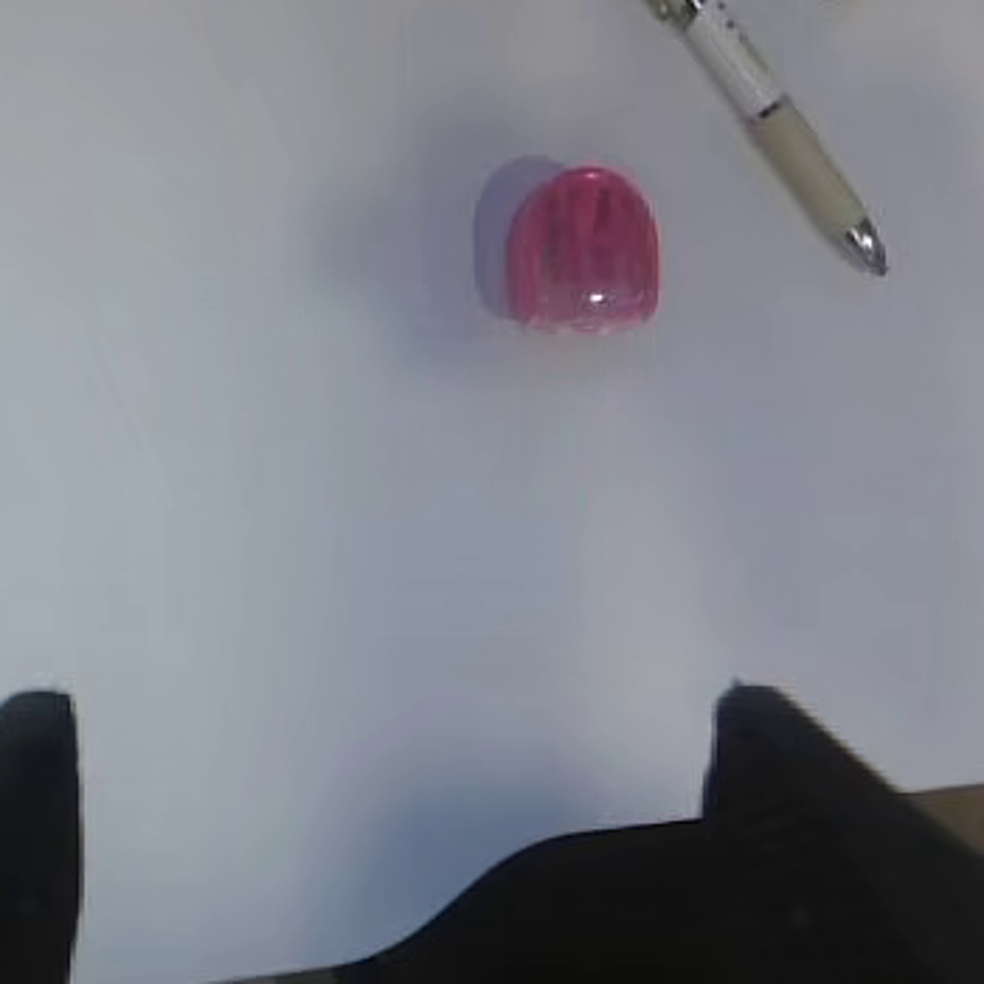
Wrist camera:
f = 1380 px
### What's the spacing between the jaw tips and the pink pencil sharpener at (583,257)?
Estimated at 244 millimetres.

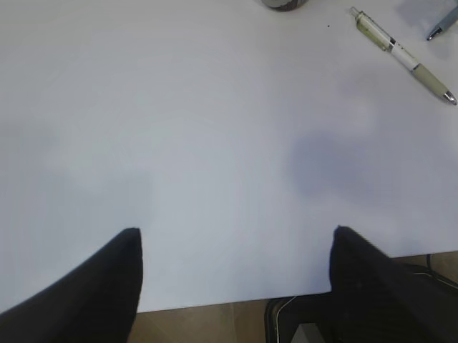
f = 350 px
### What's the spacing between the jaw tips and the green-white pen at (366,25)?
Estimated at 347 millimetres.

